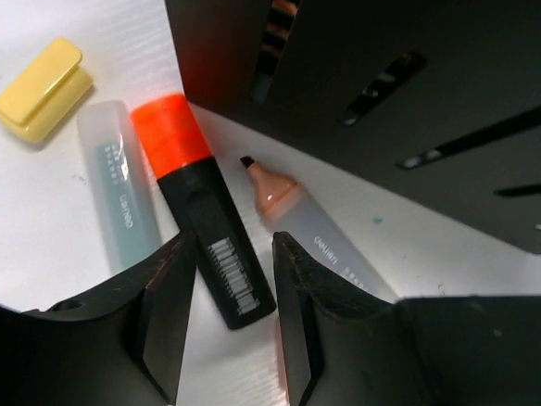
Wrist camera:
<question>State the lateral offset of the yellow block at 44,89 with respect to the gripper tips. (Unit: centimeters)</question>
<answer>left by 8.0</answer>
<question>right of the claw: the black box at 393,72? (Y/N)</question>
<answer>Y</answer>
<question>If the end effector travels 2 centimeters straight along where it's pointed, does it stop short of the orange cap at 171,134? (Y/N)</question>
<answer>Y</answer>
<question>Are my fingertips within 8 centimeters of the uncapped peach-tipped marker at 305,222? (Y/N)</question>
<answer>Y</answer>
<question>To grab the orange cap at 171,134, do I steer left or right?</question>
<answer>left</answer>
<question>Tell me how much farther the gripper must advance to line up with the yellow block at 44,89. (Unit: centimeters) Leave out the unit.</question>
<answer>5.0</answer>
